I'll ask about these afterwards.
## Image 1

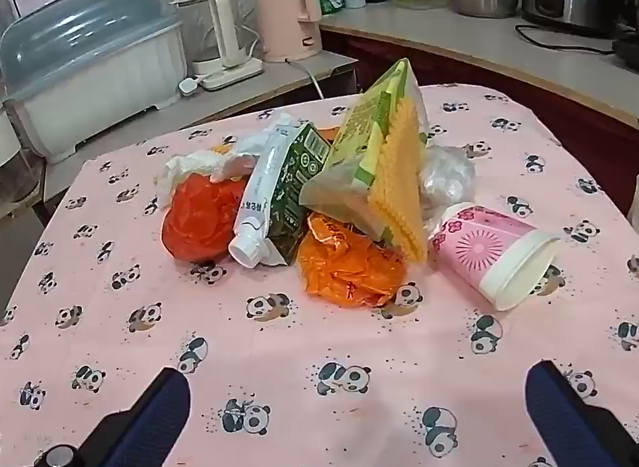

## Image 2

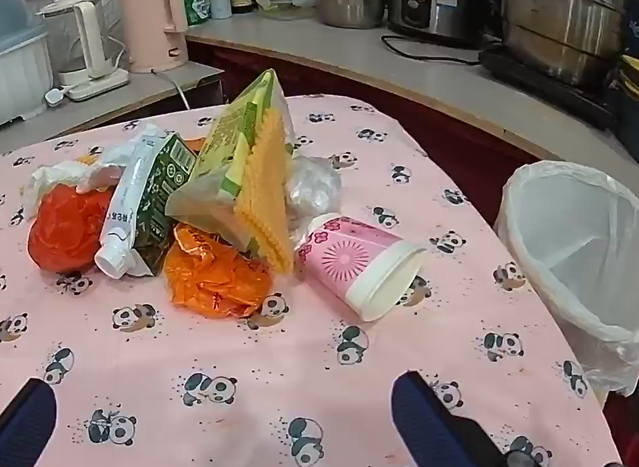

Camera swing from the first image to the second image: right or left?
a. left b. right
b
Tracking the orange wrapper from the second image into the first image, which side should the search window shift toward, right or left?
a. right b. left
a
